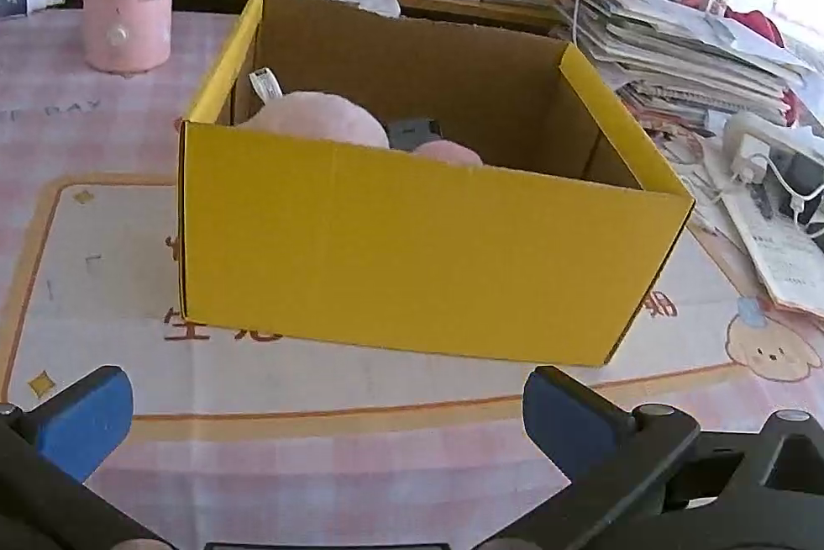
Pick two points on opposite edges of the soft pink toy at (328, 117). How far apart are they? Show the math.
True size ≈ 6.0 cm
Edges: (261, 108), (379, 124)
Size in pixels = √((379 - 261)² + (124 - 108)²) = 119 px
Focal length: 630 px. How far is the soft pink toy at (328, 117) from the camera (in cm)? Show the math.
Distance = focal length · true size / size in pixels = 630 · 6.0 / 119 = 31.8 cm
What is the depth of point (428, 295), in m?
0.299
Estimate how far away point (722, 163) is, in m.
0.556
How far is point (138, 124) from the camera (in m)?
0.480
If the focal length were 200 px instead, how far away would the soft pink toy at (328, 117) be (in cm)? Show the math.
Distance = focal length · true size / size in pixels = 200 · 6.0 / 119 = 10.1 cm
